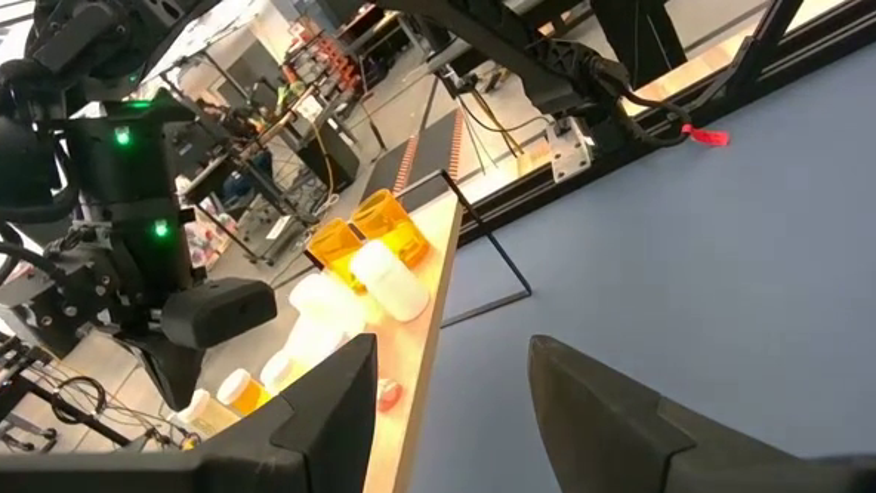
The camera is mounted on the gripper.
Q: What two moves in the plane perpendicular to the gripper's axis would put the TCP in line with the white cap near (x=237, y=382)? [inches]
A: To center the white cap near (x=237, y=382) on the tool axis, the gripper moves 5.3 in left and 5.4 in down.
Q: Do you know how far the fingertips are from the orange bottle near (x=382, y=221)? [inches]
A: My estimate: 12.5 in.
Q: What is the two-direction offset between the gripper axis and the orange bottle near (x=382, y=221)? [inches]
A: Move the gripper 1.4 in left and 1.9 in down.
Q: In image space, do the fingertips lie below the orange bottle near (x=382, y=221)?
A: Yes.
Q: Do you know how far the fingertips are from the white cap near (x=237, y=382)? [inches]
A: My estimate: 10.8 in.
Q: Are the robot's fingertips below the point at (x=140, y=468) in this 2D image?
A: No.
